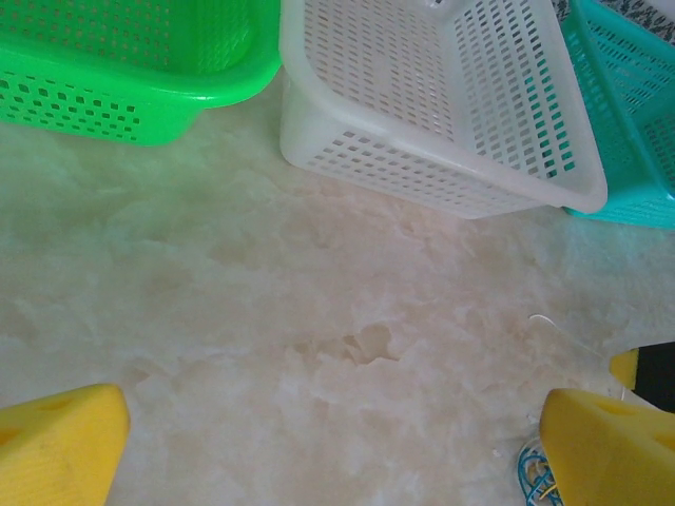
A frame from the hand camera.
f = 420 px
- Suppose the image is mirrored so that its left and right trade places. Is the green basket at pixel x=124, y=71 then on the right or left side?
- right
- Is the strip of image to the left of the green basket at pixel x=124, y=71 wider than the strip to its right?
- no
